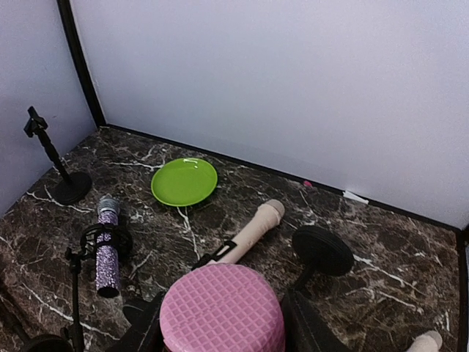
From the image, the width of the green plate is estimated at 14.9 cm.
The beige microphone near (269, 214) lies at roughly 44.8 cm from the camera.
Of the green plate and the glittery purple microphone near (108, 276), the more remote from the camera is the green plate.
